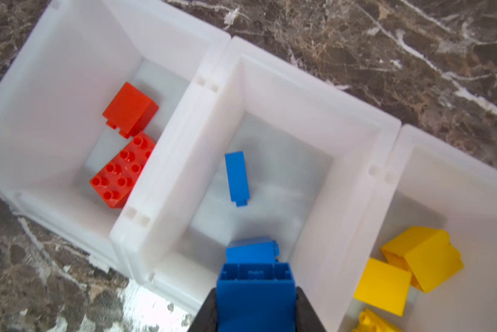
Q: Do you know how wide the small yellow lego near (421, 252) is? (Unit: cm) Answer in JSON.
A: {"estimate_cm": 4.3}
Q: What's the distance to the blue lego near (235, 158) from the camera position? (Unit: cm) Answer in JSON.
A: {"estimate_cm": 17.0}
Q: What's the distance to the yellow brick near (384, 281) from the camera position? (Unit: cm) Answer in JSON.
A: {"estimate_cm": 15.9}
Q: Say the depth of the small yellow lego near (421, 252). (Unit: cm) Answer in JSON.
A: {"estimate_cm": 16.3}
